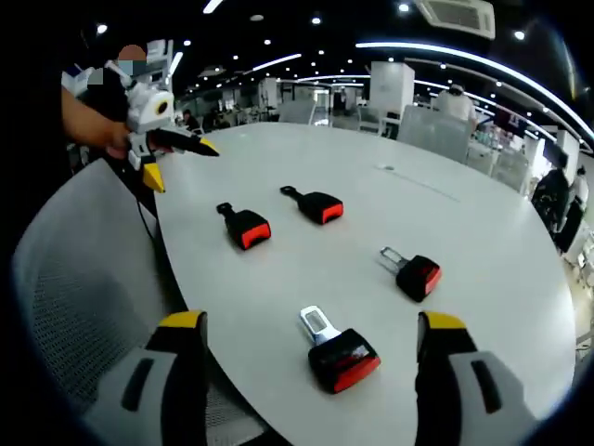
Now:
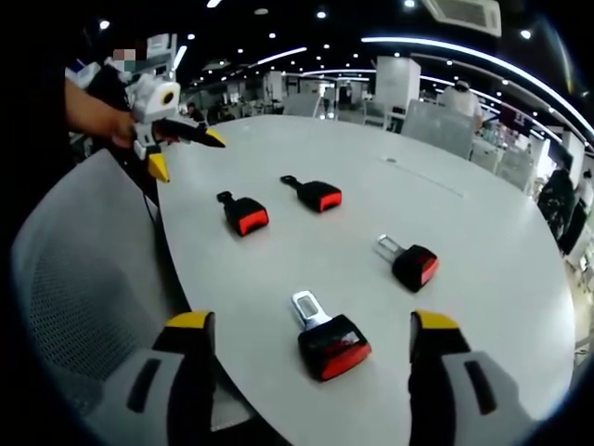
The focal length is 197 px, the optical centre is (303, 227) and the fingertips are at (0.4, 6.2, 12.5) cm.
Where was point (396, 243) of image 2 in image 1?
[399, 255]
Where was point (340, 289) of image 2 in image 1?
[344, 301]
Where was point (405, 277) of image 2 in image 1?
[408, 288]
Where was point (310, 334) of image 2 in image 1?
[320, 350]
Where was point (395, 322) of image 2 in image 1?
[401, 333]
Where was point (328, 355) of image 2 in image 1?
[339, 369]
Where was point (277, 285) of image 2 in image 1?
[282, 299]
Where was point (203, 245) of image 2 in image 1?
[205, 259]
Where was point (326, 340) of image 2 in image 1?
[336, 355]
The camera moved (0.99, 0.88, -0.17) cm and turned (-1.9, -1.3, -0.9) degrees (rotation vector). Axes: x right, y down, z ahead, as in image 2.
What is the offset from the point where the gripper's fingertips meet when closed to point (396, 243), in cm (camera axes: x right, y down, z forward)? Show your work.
In image 1: (399, 255)
Lens distortion: small
With the camera's turn undone = (399, 255) rotated by (1.9, 1.3, 0.9) degrees = (404, 250)
Disparity in x = 404 − 396 = 8 px, too small to triangulate
Depth ≈ 25.8 cm
Right of the camera ≈ 13.3 cm
Down from the camera ≈ 2.3 cm
From the fingertips = (right, down, depth) − fingertips = (13.3, 2.3, 25.8) − (0.4, 6.2, 12.5) = (12.9, -3.9, 13.3) cm
Between the fingers? no
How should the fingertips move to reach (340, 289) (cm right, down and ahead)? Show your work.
In image 1: (344, 301)
Lens distortion: small
With the camera's turn undone = (344, 301) rotated by (1.9, 1.3, 0.9) degrees = (347, 295)
Disparity in x = 347 − 340 = 7 px, too small to triangulate
Depth ≈ 20.4 cm
Right of the camera ≈ 4.0 cm
Down from the camera ≈ 6.7 cm
From the fingertips = (right, down, depth) − fingertips = (4.0, 6.7, 20.4) − (0.4, 6.2, 12.5) = (3.6, 0.5, 7.9) cm
Between the fingers? no
